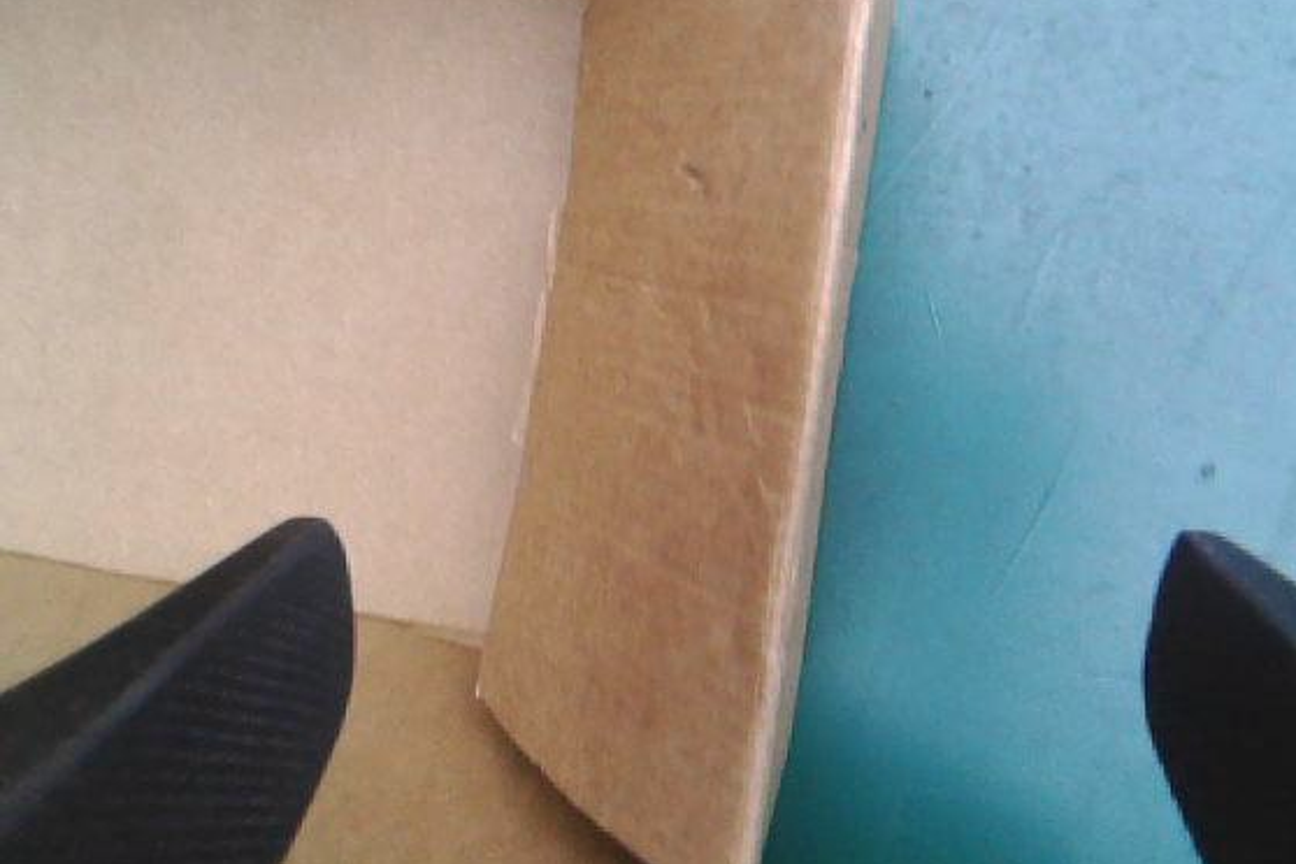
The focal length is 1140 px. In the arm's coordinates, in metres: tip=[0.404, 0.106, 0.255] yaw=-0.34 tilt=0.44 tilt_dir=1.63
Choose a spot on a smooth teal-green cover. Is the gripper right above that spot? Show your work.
Smooth teal-green cover: pixel (1174, 277)
Where the gripper would land: (814, 521)
Offset right in the image ~ 0.075 m
Offset up in the image ~ 0.048 m
Image right, in the arm's axes = (cos(yaw), sin(yaw)) = (cos(-0.34), sin(-0.34)) = (0.943, -0.333)
Image up, in the arm's axes = (-sin(yaw), cos(yaw)) = (0.333, 0.943)
Move = offset right * image right + offset up * image up = 0.075 * (0.943, -0.333) + 0.048 * (0.333, 0.943) = (0.087, 0.020) m
Goal = tip + move = (0.404, 0.106) + (0.087, 0.020) = (0.491, 0.126) m
Length of the move = sqrt(0.087**2 + 0.020**2) = 0.089 m
Lined up (within 0.02 m)? 0.089 >= 0.02, so no
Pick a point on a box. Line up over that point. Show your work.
Box: pixel (435, 135)
Where the gripper would land: (814, 521)
Offset right in the image ~ -0.115 m
Offset up in the image ~ 0.082 m
Image right, in the arm's axes = (cos(yaw), sin(yaw)) = (cos(-0.34), sin(-0.34)) = (0.943, -0.333)
Image up, in the arm's axes = (-sin(yaw), cos(yaw)) = (0.333, 0.943)
Move = offset right * image right + offset up * image up = -0.115 * (0.943, -0.333) + 0.082 * (0.333, 0.943) = (-0.081, 0.116) m
Goal = tip + move = (0.404, 0.106) + (-0.081, 0.116) = (0.323, 0.222) m
Length of the move = sqrt((-0.081)**2 + 0.116**2) = 0.141 m
Lined up already (within 0.02 m)? 0.141 >= 0.02, so no
